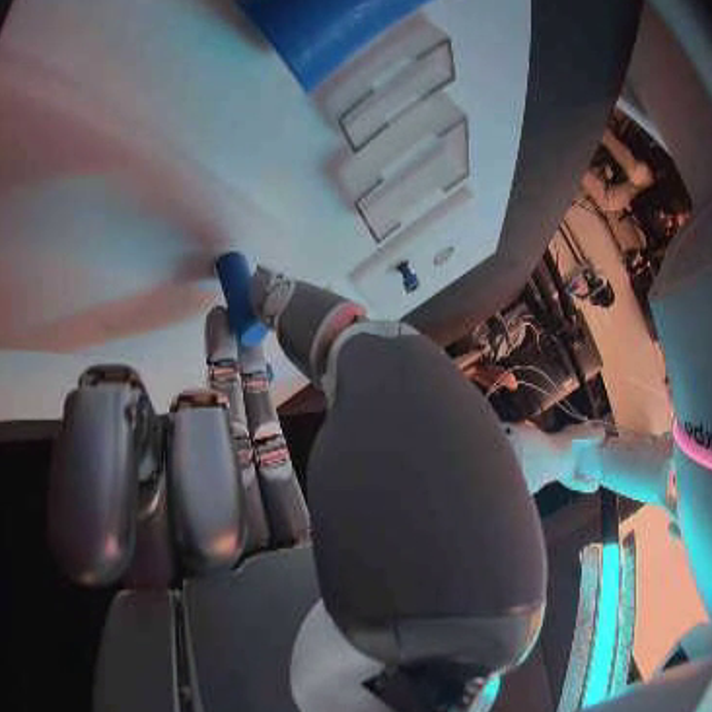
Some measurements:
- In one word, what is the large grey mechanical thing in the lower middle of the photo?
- Hand
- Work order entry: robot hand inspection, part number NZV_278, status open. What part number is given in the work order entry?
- The part number given is NZV_278.
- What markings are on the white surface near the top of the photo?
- There are dark rectangular outlines on the white surface.
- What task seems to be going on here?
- A robot hand seems to be gripping a small blue cylinder and handling it over a white surface.
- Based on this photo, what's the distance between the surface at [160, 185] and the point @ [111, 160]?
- 2.2 cm
